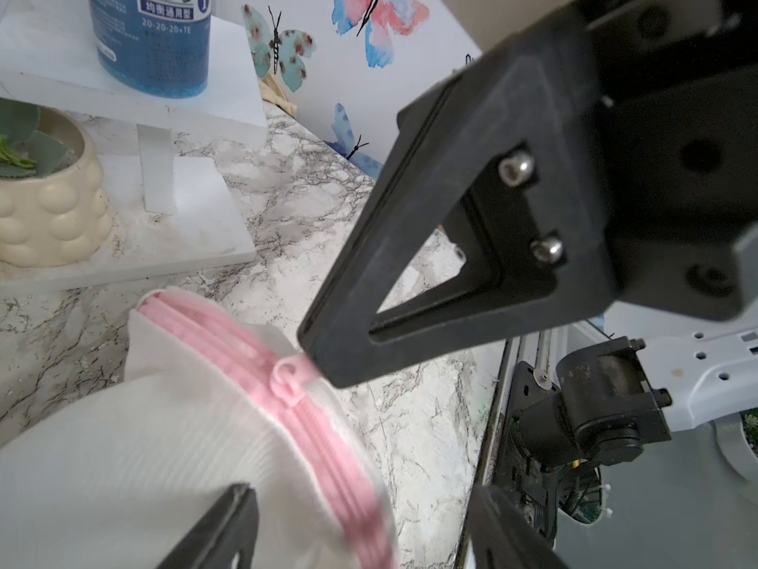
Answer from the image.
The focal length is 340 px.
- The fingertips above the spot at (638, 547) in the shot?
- Yes
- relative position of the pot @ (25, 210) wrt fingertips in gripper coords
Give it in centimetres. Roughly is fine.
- Left 23 cm / up 4 cm / forward 17 cm
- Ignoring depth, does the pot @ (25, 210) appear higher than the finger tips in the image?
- Yes
